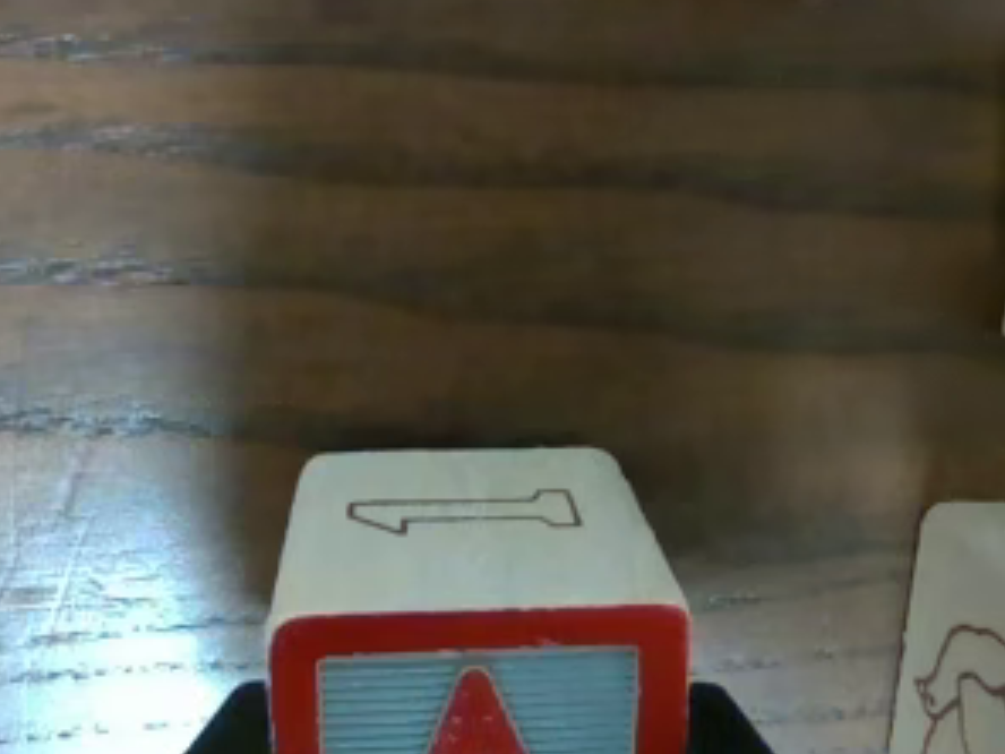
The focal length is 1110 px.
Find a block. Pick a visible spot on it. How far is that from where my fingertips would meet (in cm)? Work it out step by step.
Where the fingertips would meet: pixel (459, 746), depth ~ 9.5 cm
Block: pixel (480, 613), depth ~ 7.5 cm
Forward = object depth - fingertip depth = 7.5 - 9.5 = -2.0 cm
Right of the fingertips ~ 0.2 cm
Down from the fingertips ~ -1.6 cm
Distance = sqrt(forward**2 + right**2 + down**2) = sqrt((-2.0)**2 + 0.2**2 + (-1.6)**2) = 2.6 cm
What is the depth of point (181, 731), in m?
0.11
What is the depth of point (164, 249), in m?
0.10
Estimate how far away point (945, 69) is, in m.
0.10
